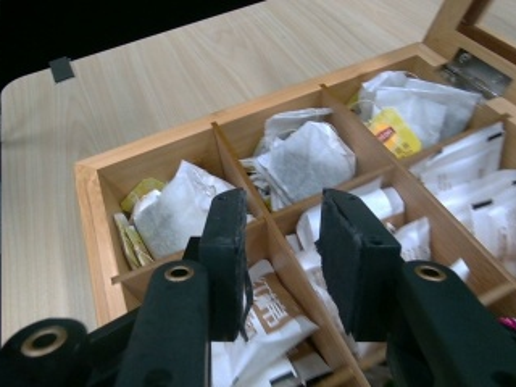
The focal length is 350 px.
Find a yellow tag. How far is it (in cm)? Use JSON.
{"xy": [395, 129], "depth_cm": 19.8}
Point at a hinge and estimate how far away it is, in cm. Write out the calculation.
Pixel: (481, 71)
Opposite edges: (451, 63), (502, 93)
Apparent size = sqrt((502 - 451)^2 + (93 - 63)^2) = 59 px
Physical size: about 3.5 cm
Distance from the camera = focal length * physical size / apparent size = 350 * 3.5 / 59 = 20.8 cm
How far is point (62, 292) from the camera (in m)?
0.23
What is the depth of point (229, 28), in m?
0.41
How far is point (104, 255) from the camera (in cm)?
15.3
